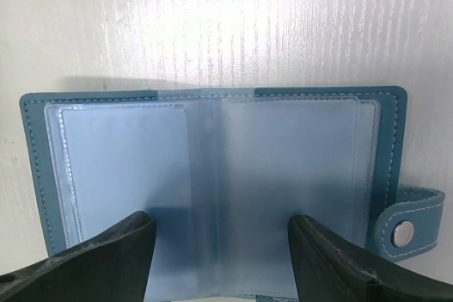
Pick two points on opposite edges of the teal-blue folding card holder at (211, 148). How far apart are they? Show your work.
Physical size ≈ 16.9 cm
Edge pixels: (37, 200), (433, 194)
Size in the image = √((433 - 37)² + (200 - 194)²) = 396 px
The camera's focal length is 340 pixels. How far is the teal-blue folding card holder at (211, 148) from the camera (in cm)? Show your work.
Distance from the camera = focal length × physical size / size in the image = 340 × 16.9 / 396 = 14.5 cm
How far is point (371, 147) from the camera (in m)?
0.137
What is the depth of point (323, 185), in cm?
14.2
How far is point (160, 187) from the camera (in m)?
0.143
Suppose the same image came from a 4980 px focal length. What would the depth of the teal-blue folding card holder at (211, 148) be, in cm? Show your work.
Distance from the camera = focal length × physical size / size in the image = 4980 × 16.9 / 396 = 212.5 cm
